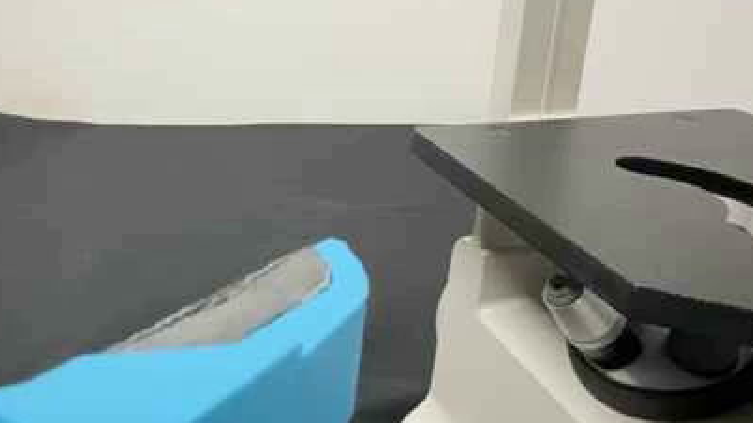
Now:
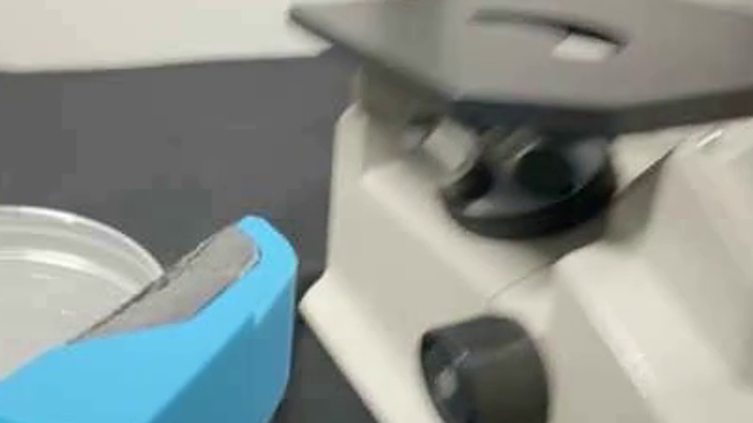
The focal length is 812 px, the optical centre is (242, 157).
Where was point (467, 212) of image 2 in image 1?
[607, 377]
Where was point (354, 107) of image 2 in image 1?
[471, 239]
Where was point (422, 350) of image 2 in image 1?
out of view
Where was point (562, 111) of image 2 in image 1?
out of view
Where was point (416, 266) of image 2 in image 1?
out of view
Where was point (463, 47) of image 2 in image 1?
[622, 214]
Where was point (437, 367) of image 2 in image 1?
out of view
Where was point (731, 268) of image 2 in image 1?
out of view
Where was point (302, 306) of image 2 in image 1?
out of view
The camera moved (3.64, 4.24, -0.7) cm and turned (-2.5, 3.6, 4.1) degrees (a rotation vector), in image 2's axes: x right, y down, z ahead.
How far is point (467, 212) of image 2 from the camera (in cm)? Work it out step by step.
Same point in image 1: (607, 377)
Lens distortion: small
Without the rotation = (607, 377) rotated by (2.5, -3.6, -4.1) degrees = (557, 310)
Parallax in y = 310 - 212 = 98 px
Pixels from centre = 310 - 157 = 153 px
Depth = (focal length · move down - pixels from centre · move ahead) / parallax = (812 · 4.24 - 153 · (-0.7)) / 98 = (3442.88 - (-107.1)) / 98 = 3549.98 / 98 = 36.2 cm
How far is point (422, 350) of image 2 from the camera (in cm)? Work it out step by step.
Same point in image 1: out of view, so can't triangulate
Depth ≈ 32.4 cm
